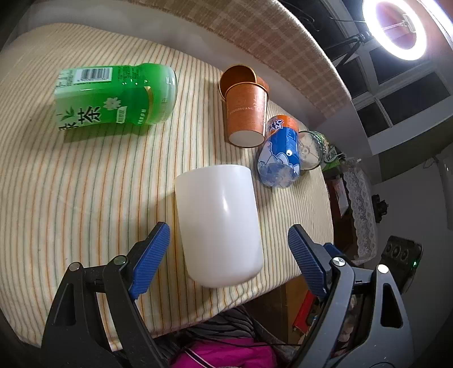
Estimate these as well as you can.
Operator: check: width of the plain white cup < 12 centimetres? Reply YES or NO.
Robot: YES
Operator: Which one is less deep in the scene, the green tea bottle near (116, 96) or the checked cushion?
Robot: I'd say the green tea bottle.
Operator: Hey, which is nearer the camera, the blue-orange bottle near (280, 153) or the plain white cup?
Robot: The plain white cup is closer to the camera.
